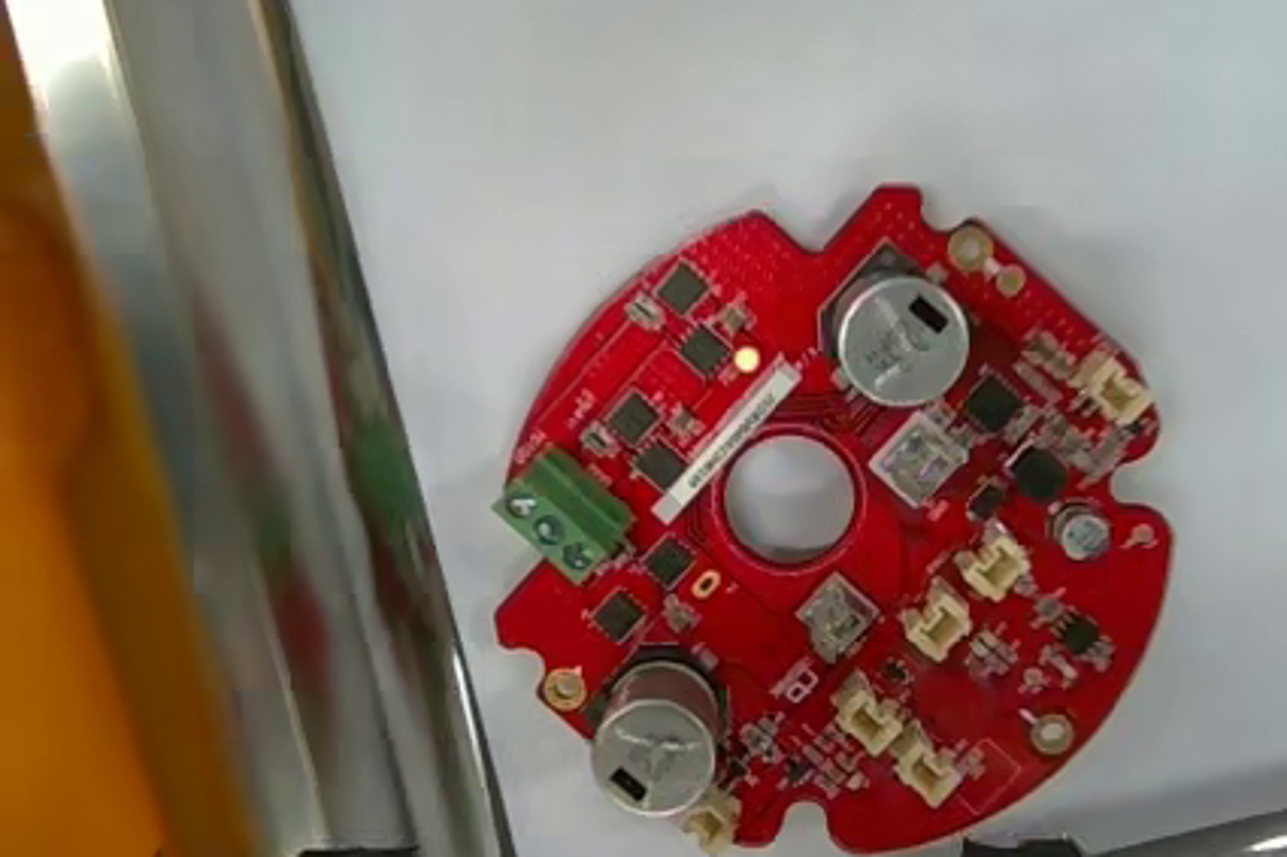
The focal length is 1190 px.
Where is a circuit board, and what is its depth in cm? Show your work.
Pixel: (909, 564)
Opposite edges: (601, 767), (1068, 300)
Span in the image = sqrt((1068 - 601)**2 + (767 - 300)**2) = 660 px
Real span ~ 8.8 cm
Depth = focal length * real span / span in the image = 1190 * 8.8 / 660 = 15.9 cm
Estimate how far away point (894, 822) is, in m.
0.17
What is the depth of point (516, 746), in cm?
17.6
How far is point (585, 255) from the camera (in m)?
0.16
